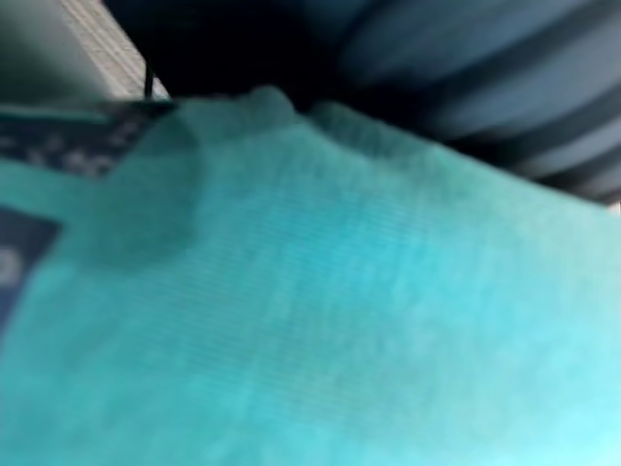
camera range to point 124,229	47 mm
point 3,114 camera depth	54 mm
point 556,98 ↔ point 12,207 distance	101 mm
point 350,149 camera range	57 mm
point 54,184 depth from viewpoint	48 mm
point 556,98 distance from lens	61 mm
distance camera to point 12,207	45 mm
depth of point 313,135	56 mm
